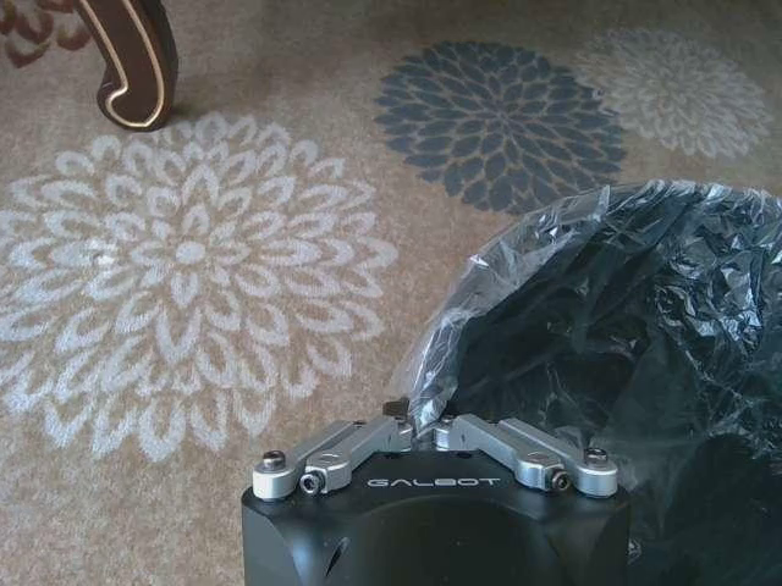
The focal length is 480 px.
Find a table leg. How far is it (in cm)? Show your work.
Location: (130, 67)
Edge pixels: (106, 67), (177, 50)
Size in pixels = √((177 − 106)² + (67 − 50)²) = 73 px
Physical size ≈ 7.8 cm
Depth = focal length × physical size / size in pixels = 480 × 7.8 / 73 = 51.3 cm
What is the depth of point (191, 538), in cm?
39.6
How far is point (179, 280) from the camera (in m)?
0.512
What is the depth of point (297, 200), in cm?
58.4
